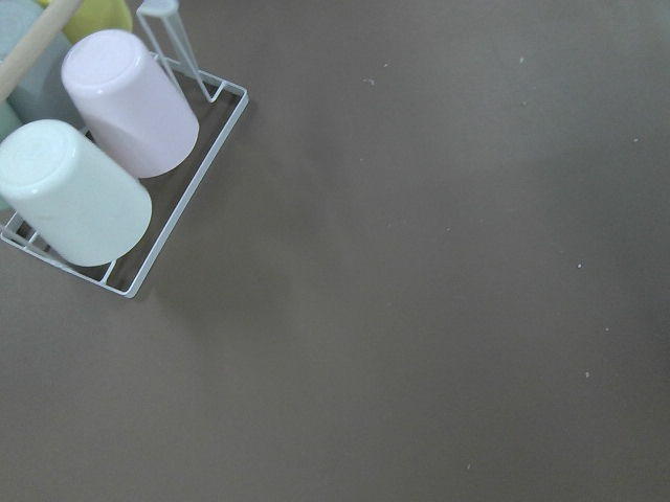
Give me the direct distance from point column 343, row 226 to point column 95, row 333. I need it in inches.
Approx. 9.5 in.

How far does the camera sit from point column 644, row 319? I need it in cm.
Approx. 45.0 cm.

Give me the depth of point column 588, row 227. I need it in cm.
Approx. 48.1 cm.

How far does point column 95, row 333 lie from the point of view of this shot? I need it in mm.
Approx. 425 mm.

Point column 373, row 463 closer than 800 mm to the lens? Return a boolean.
True

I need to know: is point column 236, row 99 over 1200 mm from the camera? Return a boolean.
False

